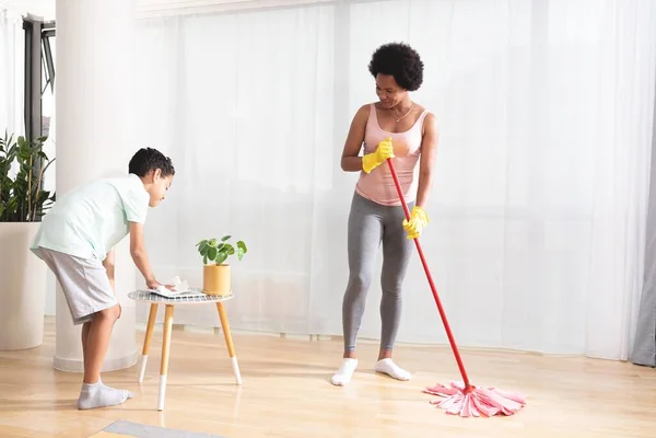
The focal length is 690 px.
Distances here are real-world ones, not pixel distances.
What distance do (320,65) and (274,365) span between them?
1525mm

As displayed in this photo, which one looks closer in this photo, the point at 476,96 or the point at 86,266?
the point at 86,266

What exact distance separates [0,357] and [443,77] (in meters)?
2.43

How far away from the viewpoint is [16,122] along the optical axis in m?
4.23

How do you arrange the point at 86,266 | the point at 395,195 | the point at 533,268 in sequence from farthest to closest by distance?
1. the point at 533,268
2. the point at 395,195
3. the point at 86,266

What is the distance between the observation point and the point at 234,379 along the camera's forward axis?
2.77 metres

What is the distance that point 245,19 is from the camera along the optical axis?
3.66 m

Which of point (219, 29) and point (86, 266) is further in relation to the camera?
point (219, 29)

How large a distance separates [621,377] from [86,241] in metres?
2.18

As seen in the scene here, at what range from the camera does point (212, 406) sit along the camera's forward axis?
7.86 feet

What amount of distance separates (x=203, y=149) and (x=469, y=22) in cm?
154

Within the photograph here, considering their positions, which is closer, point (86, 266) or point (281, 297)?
point (86, 266)

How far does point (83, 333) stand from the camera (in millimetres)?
2438

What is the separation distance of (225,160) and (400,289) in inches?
54.1

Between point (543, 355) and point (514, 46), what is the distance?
145cm

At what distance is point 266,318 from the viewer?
12.1ft

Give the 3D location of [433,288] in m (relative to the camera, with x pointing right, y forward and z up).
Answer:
(0.39, 2.55, -0.26)

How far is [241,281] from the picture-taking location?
146 inches

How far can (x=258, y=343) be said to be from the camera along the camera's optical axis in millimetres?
3479

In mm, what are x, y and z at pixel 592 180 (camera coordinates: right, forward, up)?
(1220, 3193, 179)

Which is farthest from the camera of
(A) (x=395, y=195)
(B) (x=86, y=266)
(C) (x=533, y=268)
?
(C) (x=533, y=268)

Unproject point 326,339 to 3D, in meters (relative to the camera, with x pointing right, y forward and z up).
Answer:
(-0.01, 3.58, -0.63)

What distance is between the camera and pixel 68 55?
2830mm
